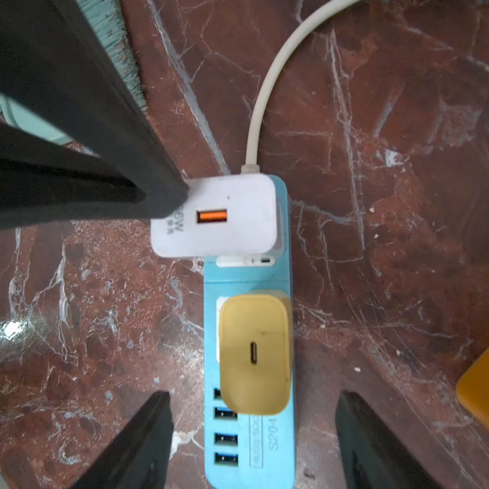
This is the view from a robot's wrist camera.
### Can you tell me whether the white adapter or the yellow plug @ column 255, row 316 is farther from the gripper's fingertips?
The white adapter.

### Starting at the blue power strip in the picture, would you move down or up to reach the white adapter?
Up.

